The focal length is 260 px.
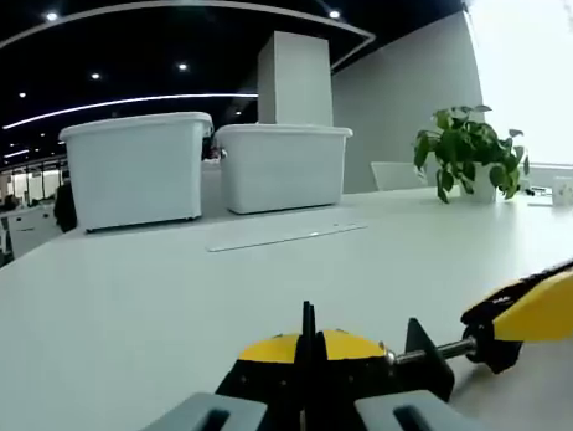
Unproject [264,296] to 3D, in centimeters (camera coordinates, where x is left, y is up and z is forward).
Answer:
(2.1, -7.3, 23.0)

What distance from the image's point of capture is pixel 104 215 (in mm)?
571

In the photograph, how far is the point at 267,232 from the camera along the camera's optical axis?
48.5cm

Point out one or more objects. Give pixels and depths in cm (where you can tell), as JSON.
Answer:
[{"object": "potted plant", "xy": [471, 152], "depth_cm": 61.4}, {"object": "table", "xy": [130, 313], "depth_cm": 19.1}, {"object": "clamp fixture", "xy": [321, 357]}, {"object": "flat strip", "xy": [285, 236], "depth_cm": 44.9}, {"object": "black knob", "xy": [493, 348], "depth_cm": 7.9}, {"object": "metal screw rod", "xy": [453, 349], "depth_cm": 8.3}]

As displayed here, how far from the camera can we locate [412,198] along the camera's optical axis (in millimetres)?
862

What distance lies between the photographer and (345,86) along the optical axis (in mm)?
4032

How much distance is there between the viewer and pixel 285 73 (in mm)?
2745

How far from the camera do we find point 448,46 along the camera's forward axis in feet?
6.668

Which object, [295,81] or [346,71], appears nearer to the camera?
[295,81]

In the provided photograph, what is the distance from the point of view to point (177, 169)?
0.616 metres

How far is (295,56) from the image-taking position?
2.769 metres

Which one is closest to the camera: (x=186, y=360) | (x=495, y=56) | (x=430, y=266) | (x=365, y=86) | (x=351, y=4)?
(x=186, y=360)

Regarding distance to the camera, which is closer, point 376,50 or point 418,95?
point 418,95

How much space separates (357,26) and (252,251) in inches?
143.77

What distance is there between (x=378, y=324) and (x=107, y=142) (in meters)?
0.673

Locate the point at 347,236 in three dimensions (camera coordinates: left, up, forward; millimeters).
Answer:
(-100, -35, 420)

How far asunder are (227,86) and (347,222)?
5.022m

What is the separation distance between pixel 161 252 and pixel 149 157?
316mm
